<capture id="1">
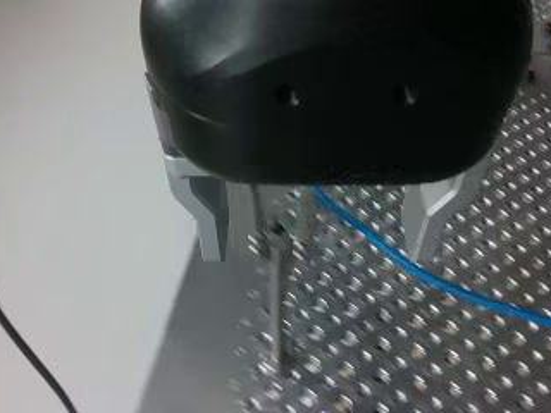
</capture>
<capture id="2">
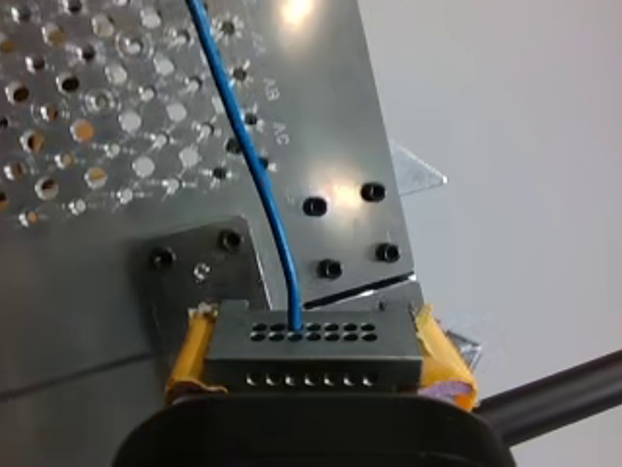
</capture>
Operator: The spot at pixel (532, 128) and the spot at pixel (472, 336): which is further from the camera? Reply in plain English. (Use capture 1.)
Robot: Between the spot at pixel (472, 336) and the spot at pixel (532, 128), the one that lies farther from the camera is the spot at pixel (532, 128).
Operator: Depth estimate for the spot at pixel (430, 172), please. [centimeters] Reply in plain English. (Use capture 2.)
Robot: In camera coordinates, the spot at pixel (430, 172) has a depth of 30.1 centimetres.
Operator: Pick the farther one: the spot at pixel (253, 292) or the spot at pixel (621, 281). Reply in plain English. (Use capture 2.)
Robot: Of the spot at pixel (253, 292) and the spot at pixel (621, 281), the camera is farther from the spot at pixel (621, 281).
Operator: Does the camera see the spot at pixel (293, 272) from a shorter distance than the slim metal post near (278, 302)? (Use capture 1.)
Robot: no
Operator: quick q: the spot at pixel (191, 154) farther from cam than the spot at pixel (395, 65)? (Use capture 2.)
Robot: no
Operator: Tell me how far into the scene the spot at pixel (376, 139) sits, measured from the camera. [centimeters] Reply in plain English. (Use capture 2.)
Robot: The spot at pixel (376, 139) has a depth from the camera of 27.7 centimetres.
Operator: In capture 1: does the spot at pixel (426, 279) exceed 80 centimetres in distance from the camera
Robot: no
